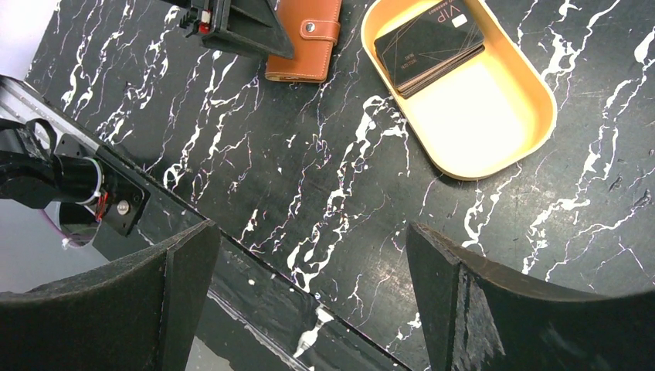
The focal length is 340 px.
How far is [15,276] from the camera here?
524 millimetres

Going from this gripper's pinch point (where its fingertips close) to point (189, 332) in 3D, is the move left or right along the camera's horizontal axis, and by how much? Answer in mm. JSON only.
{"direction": "left", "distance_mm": 41}

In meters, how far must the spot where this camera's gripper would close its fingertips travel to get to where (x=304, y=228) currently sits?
0.213

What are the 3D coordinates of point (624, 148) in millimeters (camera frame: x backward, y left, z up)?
(-270, -242, 33)

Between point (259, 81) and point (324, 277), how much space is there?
23.7 centimetres

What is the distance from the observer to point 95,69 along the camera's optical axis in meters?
0.500

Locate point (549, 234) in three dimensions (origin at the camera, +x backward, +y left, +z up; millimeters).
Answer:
(-283, -189, -39)

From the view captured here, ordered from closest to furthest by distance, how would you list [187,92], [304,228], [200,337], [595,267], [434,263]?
1. [434,263]
2. [595,267]
3. [304,228]
4. [200,337]
5. [187,92]

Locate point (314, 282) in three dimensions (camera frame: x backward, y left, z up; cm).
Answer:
(-35.2, 1.4, -9.8)

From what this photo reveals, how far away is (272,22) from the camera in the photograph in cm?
31.8

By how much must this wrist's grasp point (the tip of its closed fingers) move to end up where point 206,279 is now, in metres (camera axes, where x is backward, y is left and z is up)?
(0.017, 0.040, -0.018)

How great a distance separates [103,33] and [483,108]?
54.2 cm

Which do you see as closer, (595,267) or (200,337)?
(595,267)

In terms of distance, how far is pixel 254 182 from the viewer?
1.270ft

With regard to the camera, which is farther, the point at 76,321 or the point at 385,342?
the point at 385,342

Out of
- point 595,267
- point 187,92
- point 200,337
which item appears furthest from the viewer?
point 187,92

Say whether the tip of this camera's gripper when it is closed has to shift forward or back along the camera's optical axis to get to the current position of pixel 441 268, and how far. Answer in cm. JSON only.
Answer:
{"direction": "back", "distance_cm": 4.4}

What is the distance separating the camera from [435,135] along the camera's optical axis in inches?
12.53

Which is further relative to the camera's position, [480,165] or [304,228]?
[304,228]

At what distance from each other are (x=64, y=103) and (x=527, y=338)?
0.660 metres

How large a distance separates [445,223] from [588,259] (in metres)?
0.115

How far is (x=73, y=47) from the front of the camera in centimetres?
52.1

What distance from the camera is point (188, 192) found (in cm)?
41.9

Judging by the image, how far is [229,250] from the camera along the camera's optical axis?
0.393 metres

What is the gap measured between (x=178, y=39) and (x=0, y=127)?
22.1cm

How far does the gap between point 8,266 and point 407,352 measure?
62.7 cm

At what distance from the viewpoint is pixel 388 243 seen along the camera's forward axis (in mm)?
329
